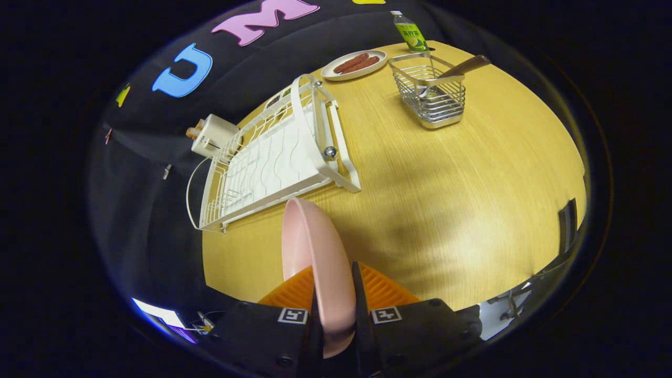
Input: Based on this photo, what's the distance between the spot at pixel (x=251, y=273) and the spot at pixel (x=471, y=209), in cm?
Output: 37.7 cm.
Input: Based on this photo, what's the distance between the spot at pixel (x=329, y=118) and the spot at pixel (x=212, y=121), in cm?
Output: 40.4 cm.
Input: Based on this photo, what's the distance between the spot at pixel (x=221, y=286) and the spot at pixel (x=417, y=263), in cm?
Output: 51.6 cm.
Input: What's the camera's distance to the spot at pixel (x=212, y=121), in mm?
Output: 378 mm.
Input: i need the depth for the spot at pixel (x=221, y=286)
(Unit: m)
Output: 0.339 m.
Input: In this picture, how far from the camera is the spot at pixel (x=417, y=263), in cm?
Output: 16.2 cm.
